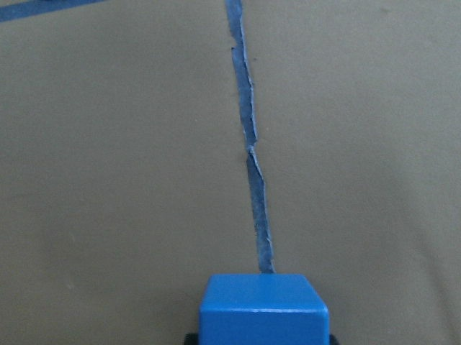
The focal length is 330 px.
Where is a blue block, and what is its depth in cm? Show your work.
Position in the image: (247, 309)
Edge pixels: (200, 309), (327, 309)
Apparent size = 327 - 200 = 127 px
Actual size ~ 4.7 cm
Depth = focal length * actual size / apparent size = 330 * 4.7 / 127 = 12.2 cm
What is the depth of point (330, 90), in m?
0.181
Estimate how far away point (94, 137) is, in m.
0.196
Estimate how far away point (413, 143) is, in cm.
17.4
